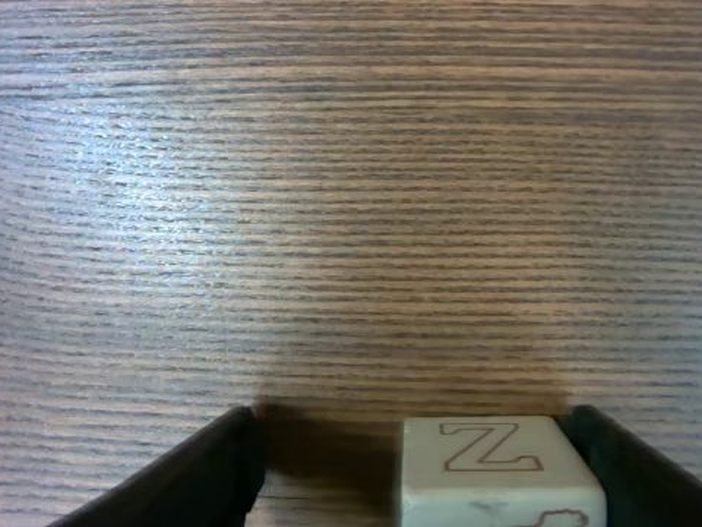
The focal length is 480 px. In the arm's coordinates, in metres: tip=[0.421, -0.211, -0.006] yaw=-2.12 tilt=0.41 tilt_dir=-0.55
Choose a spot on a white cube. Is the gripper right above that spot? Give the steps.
White cube: pixel (495, 469)
Spot straight below the gripper: (412, 432)
Error right in the picture ~ 0.013 m
Error up in the picture ~ 0.002 m
Picture right, in the arm's axes = (cos(yaw), sin(yaw)) = (cos(-2.12), sin(-2.12)) = (-0.522, -0.853)
Picture up, in the arm's axes = (-sin(yaw), cos(yaw)) = (0.853, -0.522)
Move = error right * picture right + error up * picture up = 0.013 * (-0.522, -0.853) + 0.002 * (0.853, -0.522) = (-0.005, -0.012) m
Goal = tip + move = (0.421, -0.211) + (-0.005, -0.012) = (0.416, -0.223) m
Length of the move = sqrt((-0.005)**2 + (-0.012)**2) = 0.013 m
Lined up (within 0.02 m)? 0.013 < 0.02, so yes
